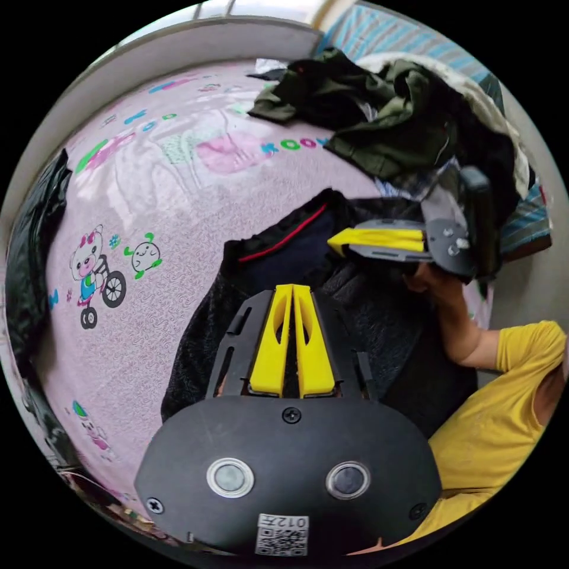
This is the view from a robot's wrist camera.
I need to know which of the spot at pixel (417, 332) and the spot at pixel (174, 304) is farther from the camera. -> the spot at pixel (417, 332)
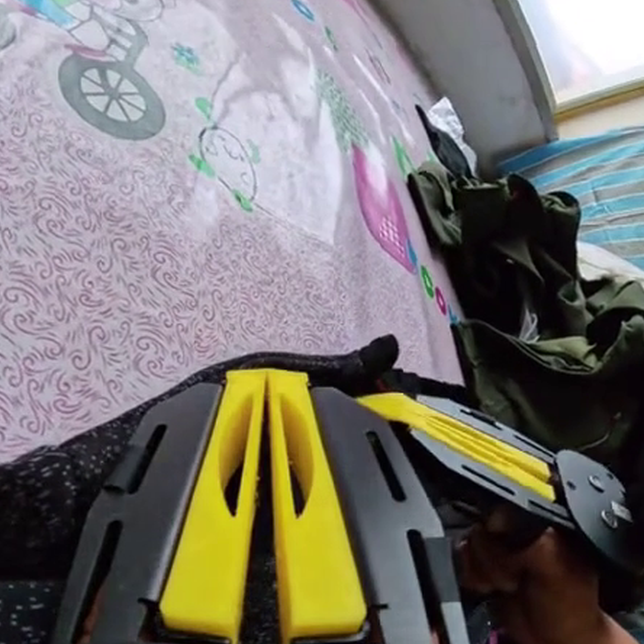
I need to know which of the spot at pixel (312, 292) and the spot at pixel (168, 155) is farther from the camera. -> the spot at pixel (312, 292)
